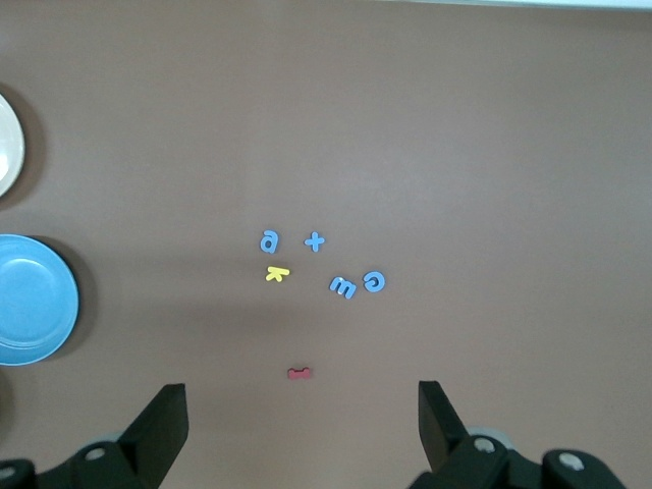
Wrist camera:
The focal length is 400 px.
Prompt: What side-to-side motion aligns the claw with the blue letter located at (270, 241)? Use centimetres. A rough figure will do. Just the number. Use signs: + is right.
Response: -7

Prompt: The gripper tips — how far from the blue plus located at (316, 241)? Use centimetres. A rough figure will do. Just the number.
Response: 45

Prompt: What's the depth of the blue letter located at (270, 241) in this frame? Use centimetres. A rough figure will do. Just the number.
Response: 60

